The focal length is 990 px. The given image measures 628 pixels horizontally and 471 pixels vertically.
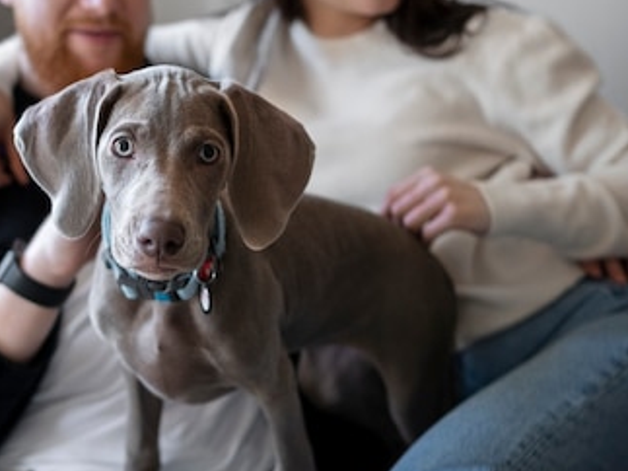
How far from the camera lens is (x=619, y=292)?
1458 mm

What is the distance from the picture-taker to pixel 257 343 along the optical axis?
0.99 m

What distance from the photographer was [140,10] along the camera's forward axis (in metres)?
1.42

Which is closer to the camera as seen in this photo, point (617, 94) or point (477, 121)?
point (477, 121)

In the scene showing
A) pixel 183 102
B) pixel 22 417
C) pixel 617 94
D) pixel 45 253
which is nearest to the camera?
pixel 183 102

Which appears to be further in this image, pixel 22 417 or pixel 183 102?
pixel 22 417

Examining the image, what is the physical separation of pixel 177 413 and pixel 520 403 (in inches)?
17.0

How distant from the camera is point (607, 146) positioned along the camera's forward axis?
1.50 metres

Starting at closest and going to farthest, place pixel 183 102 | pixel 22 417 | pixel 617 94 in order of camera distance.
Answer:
pixel 183 102
pixel 22 417
pixel 617 94

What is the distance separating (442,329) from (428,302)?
6 centimetres

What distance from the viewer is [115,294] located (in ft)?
3.23

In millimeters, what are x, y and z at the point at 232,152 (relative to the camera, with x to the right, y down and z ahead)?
(-70, -71, 842)

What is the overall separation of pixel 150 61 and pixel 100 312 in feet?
2.40

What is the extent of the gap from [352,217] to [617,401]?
0.39 m

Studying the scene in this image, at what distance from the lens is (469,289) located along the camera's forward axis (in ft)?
4.76

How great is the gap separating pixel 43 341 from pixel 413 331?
0.46 meters

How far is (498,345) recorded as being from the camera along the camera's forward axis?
147cm

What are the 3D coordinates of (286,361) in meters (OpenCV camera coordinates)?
(-0.03, 0.13, 1.06)

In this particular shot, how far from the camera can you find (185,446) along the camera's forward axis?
1295 millimetres

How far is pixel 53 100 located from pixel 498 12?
2.94ft

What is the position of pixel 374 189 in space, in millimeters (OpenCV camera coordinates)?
(85, -66, 1437)

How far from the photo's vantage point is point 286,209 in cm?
87

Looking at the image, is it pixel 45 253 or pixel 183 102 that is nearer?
pixel 183 102
